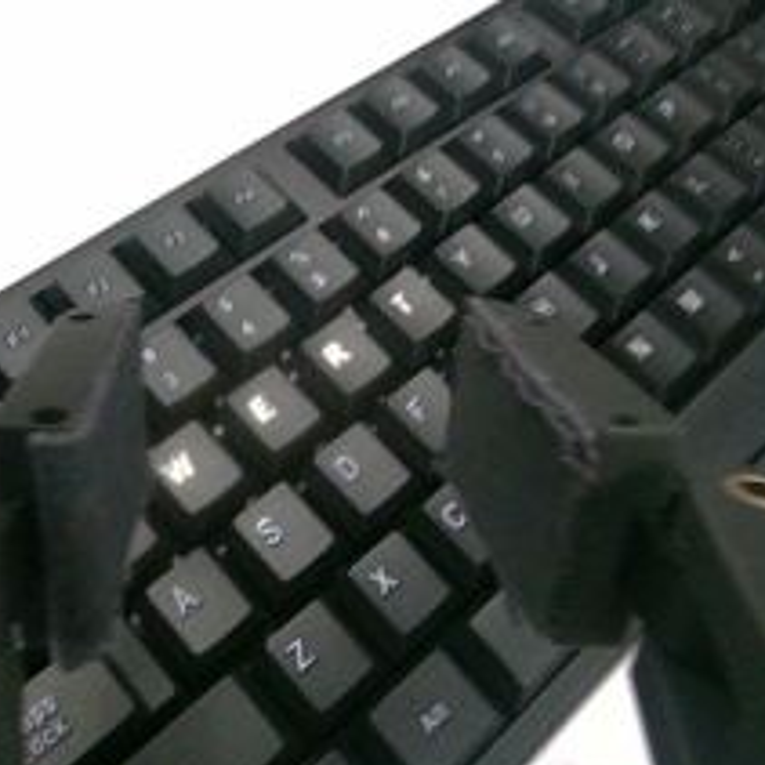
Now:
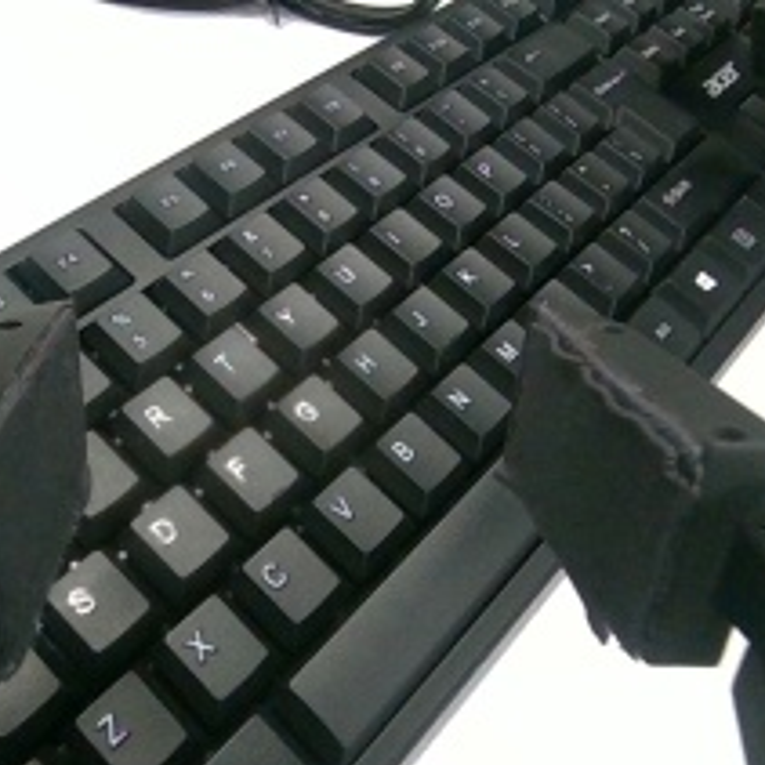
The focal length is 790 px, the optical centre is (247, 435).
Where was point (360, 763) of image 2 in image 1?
[537, 704]
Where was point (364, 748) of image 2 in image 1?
[542, 690]
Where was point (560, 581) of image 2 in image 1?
hidden
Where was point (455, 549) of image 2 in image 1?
hidden
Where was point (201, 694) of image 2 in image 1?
[384, 626]
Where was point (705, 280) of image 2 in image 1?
out of view
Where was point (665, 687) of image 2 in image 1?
out of view
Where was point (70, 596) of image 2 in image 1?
[258, 525]
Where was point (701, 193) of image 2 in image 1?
out of view
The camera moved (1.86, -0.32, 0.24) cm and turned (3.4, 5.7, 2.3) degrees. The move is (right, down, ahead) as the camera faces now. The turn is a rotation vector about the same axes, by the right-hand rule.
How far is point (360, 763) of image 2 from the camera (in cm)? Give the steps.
In image 1: (537, 704)
Lens distortion: small
Corrected for the turn = (537, 704) rotated by (-3.4, -5.7, -2.3) degrees = (467, 738)
Parallax in x = 467 - 360 = 107 px
Pixels from centre = 467 - 247 = 220 px
Depth = (focal length * move right - pixels from centre * move ahead) / parallax = (790 * 1.86 - 220 * 0.24) / 107 = (1469.4 - 52.8) / 107 = 1416.6 / 107 = 13.2 cm
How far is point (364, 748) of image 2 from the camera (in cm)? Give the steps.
In image 1: (542, 690)
Lens distortion: small
Corrected for the turn = (542, 690) rotated by (-3.4, -5.7, -2.3) degrees = (471, 723)
Parallax in x = 471 - 364 = 107 px
Pixels from centre = 471 - 247 = 224 px
Depth = (focal length * move right - pixels from centre * move ahead) / parallax = (790 * 1.86 - 224 * 0.24) / 107 = (1469.4 - 53.76) / 107 = 1415.64 / 107 = 13.2 cm
